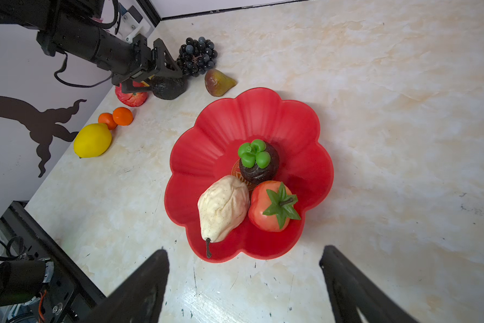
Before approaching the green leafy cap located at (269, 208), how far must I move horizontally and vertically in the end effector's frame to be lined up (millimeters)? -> right 26 mm; down 56 mm
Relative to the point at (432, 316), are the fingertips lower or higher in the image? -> higher
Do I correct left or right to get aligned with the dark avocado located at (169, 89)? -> left
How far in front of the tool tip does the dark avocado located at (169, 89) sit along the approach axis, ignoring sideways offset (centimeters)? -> ~39.8 cm
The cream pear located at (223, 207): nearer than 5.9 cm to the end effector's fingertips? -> no
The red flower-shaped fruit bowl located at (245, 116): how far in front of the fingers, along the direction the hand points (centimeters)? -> ~26.9 cm
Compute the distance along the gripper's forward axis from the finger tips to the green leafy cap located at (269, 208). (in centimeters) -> ~9.9 cm
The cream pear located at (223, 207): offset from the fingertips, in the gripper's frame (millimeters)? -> left 30 mm; down 73 mm; forward 119 mm
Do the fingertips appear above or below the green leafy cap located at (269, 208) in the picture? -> below
